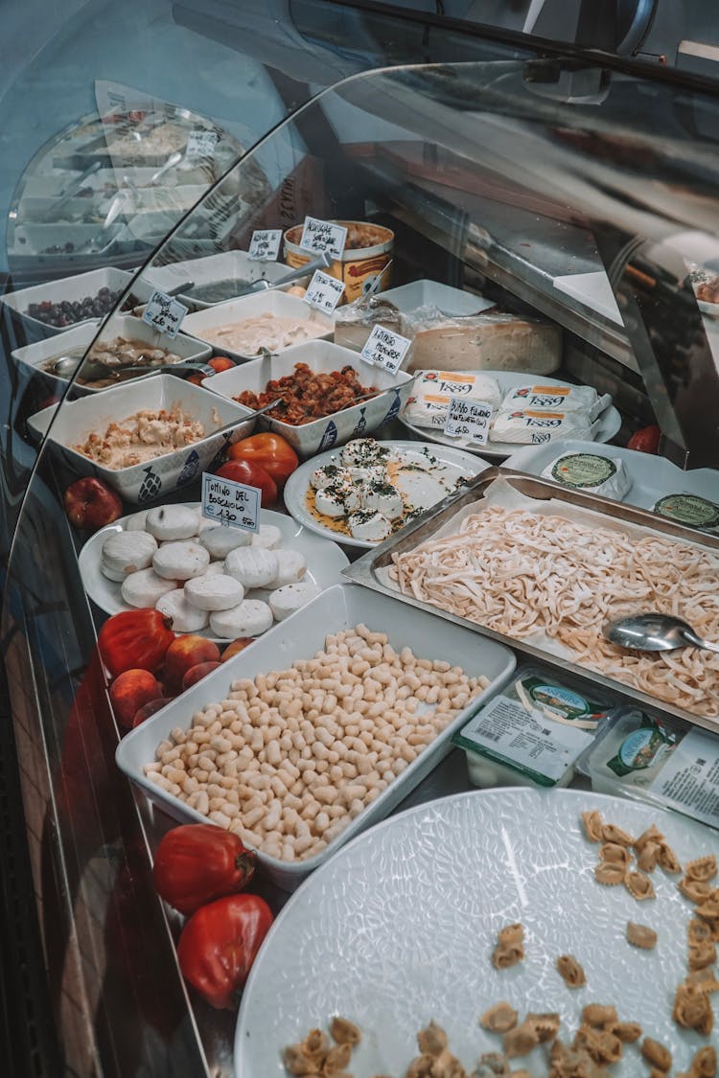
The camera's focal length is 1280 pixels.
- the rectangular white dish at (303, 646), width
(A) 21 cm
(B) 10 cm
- (A) 21 cm
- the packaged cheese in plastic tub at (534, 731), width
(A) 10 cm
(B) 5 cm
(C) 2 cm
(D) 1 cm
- (A) 10 cm
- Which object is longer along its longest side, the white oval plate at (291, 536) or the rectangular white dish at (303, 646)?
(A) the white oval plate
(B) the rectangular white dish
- (B) the rectangular white dish
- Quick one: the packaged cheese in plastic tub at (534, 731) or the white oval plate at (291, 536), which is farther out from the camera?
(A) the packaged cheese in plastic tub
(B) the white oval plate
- (B) the white oval plate
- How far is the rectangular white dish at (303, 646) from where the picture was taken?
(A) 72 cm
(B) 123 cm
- (B) 123 cm
